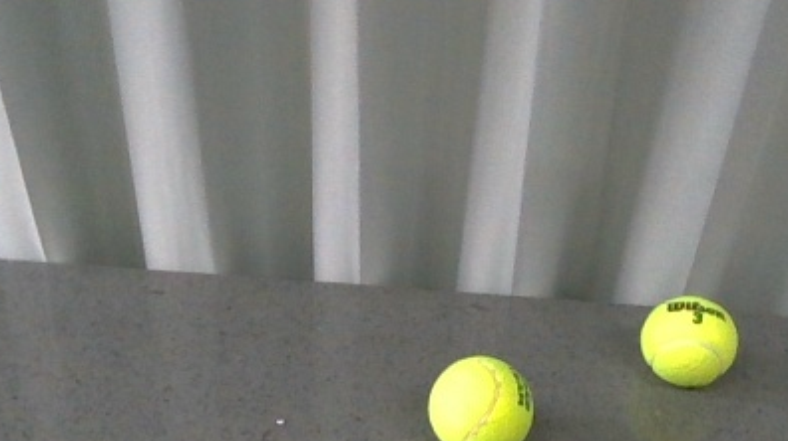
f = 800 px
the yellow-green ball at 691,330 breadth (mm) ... 68
